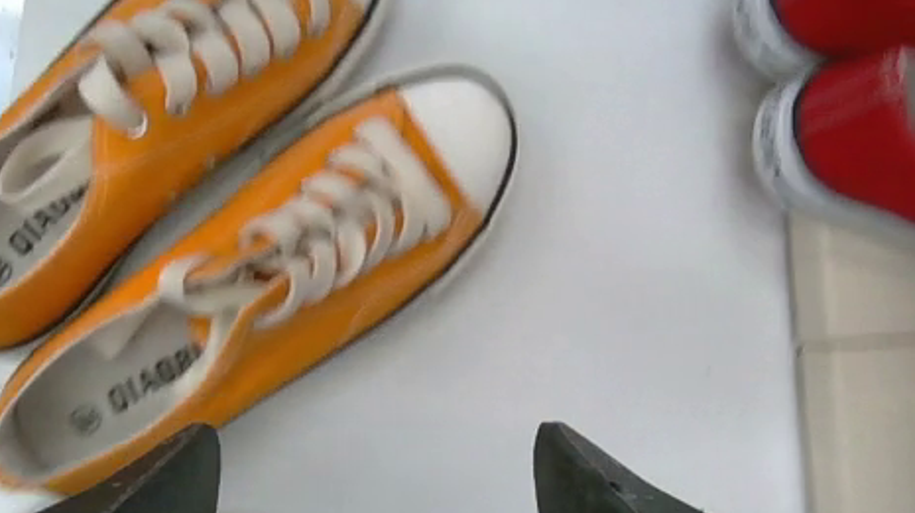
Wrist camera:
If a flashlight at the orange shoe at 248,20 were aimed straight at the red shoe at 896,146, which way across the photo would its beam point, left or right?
right
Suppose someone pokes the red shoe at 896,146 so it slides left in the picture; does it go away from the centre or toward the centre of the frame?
toward the centre
